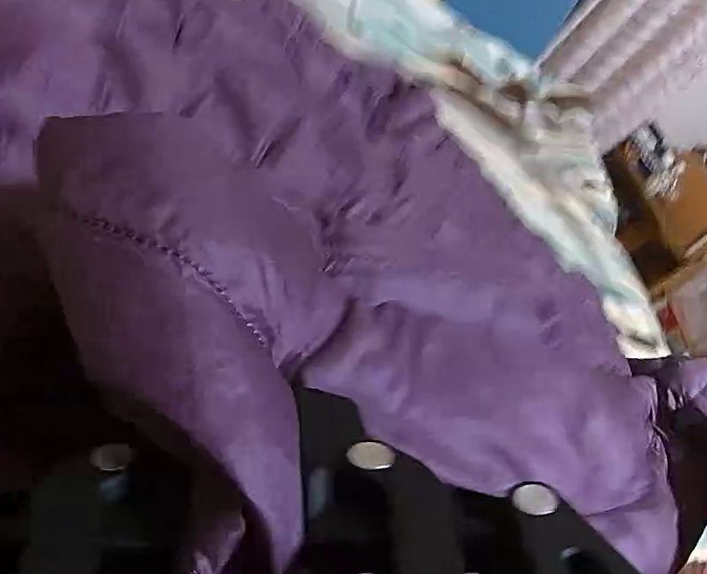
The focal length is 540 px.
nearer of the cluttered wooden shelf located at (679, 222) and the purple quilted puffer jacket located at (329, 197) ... The purple quilted puffer jacket.
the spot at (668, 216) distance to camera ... 192.9 centimetres.
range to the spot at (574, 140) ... 113.6 centimetres.
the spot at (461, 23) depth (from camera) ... 108.4 centimetres.
